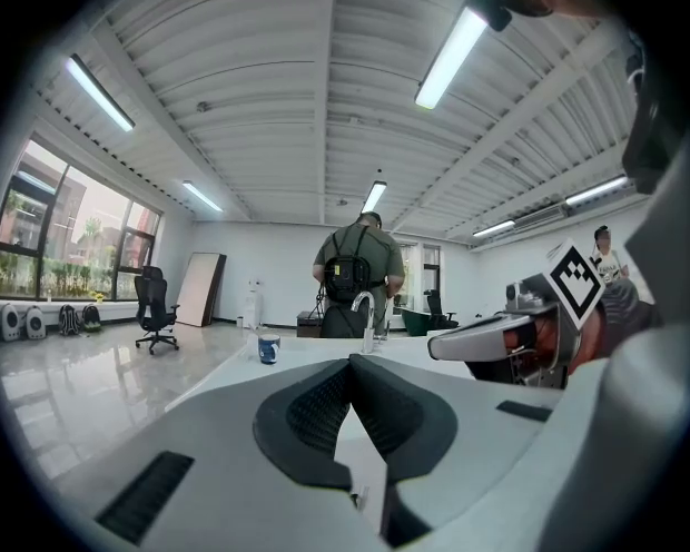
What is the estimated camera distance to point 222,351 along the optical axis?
1932mm

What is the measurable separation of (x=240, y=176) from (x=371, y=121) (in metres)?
2.126

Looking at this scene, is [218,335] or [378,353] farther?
[218,335]

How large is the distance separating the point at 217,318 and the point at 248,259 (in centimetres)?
159.1

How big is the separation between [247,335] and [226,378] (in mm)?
3011

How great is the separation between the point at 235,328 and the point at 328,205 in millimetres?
3226

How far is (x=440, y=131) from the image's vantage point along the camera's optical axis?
1334mm

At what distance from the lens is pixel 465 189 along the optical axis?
226.2 cm

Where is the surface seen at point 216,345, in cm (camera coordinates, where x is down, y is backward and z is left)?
(104.8, -206.5, 194.1)

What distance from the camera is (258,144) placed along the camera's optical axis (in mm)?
1623

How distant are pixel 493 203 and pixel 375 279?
3.366 meters

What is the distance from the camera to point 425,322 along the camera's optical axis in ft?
10.524

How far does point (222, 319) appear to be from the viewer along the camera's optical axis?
3349 mm

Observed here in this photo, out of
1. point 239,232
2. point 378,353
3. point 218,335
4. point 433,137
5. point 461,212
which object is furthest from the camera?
point 239,232

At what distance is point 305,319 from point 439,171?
8.485ft

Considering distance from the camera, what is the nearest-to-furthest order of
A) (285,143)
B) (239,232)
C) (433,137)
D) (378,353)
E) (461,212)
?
(378,353), (433,137), (285,143), (461,212), (239,232)

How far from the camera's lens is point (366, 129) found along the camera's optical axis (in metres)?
1.460

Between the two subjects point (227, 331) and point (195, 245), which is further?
point (195, 245)

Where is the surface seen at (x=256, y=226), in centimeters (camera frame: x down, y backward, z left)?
(-122.4, -377.6, 217.7)

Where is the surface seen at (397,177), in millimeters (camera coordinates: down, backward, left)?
(-1477, -2242, -787)

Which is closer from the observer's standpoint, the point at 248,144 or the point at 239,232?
the point at 248,144

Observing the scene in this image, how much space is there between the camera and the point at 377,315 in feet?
3.054

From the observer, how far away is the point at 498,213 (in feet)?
8.551
